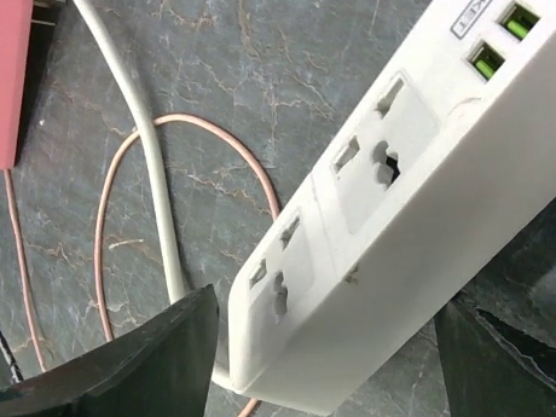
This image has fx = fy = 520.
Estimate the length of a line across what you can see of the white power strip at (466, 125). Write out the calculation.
Physical size ≈ 5.1 cm
Edges: (395, 53), (545, 206)
Size in pixels = √((545 − 395)² + (206 − 53)²) = 214 px
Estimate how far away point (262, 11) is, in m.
0.20
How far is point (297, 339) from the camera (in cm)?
13.2
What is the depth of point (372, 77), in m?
0.18
